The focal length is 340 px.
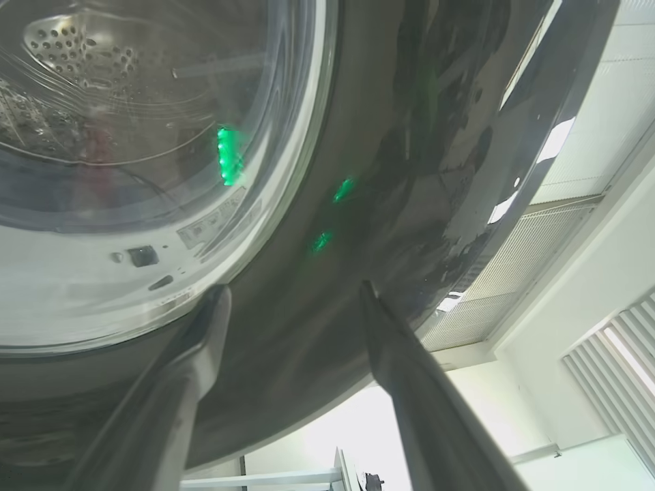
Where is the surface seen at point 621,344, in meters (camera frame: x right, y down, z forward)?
(1.570, 0.531, 1.882)

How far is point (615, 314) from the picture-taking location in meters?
1.887

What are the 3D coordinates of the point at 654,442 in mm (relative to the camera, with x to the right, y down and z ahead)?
(1638, 989, 1729)

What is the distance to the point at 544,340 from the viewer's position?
2.281 metres

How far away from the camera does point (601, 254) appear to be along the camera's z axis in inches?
76.01

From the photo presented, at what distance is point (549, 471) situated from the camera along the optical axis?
123.9 cm

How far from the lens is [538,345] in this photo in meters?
2.329

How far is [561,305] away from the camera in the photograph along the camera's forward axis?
2157 millimetres

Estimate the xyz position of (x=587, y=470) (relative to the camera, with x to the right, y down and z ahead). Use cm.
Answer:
(92.8, 80.7, 124.0)

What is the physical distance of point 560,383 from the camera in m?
2.195

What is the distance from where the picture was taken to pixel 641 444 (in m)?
1.773

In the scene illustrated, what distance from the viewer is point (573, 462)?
1.257m
